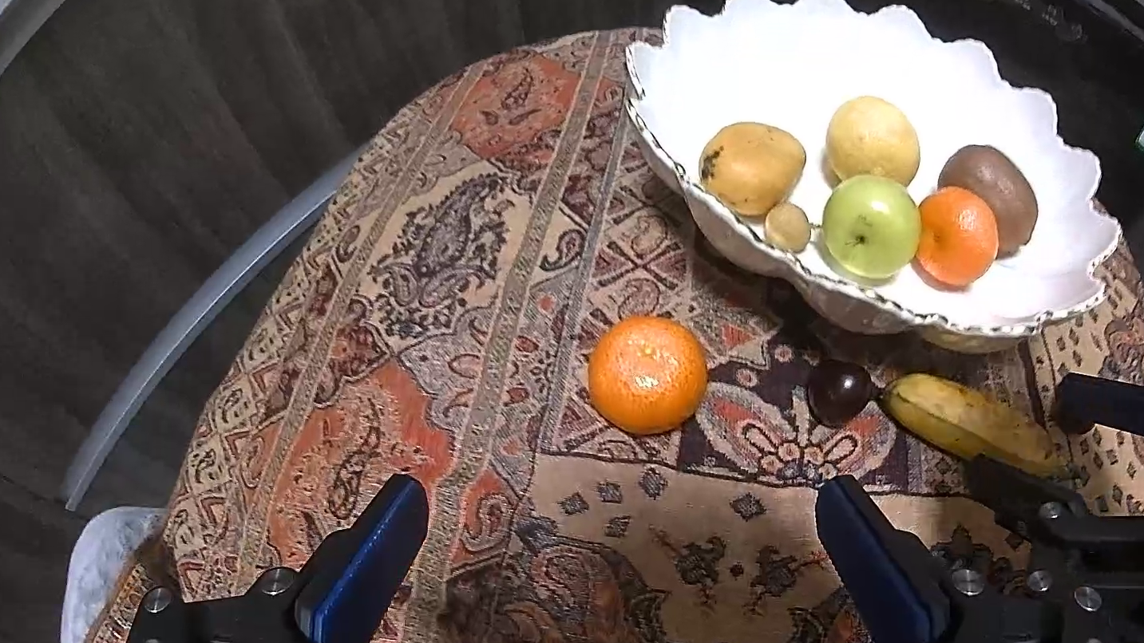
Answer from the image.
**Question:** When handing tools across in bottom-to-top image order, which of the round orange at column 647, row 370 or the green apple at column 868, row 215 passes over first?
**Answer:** The round orange

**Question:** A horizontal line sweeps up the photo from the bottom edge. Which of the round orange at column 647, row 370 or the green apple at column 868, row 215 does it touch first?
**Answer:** The round orange

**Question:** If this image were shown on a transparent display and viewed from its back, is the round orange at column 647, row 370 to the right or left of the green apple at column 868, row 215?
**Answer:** Right

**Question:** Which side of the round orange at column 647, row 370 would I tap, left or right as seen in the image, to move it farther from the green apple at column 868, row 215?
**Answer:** Right

